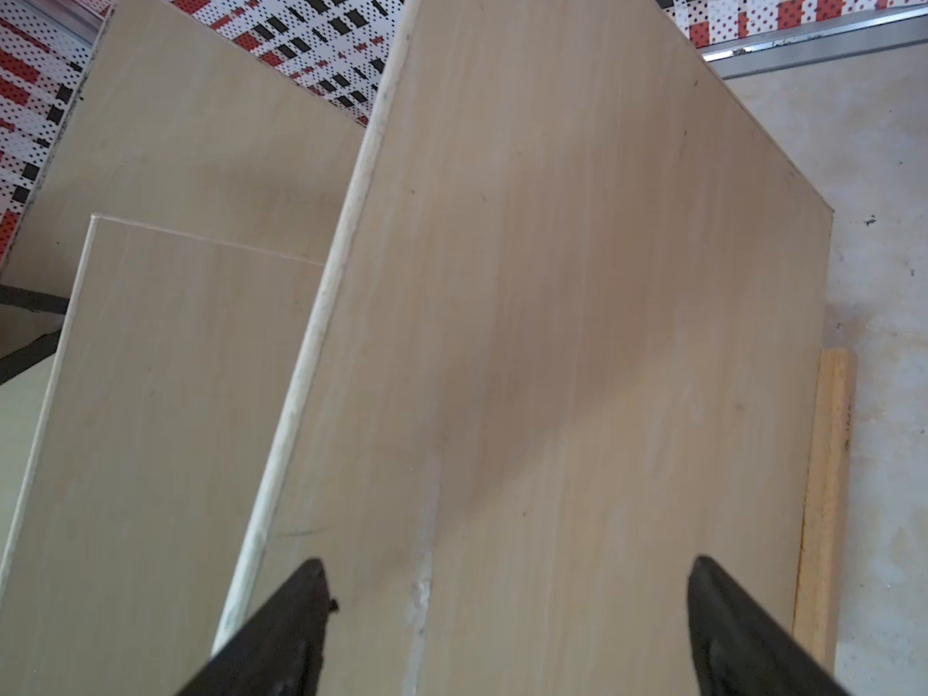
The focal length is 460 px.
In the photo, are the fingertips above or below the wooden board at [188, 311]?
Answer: Below
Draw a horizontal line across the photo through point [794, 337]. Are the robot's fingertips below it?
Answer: Yes
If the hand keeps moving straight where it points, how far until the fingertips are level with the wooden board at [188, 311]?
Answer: Roughly 17.7 cm
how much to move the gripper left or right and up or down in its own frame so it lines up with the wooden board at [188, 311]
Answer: 17.9 cm left, then 2.2 cm down
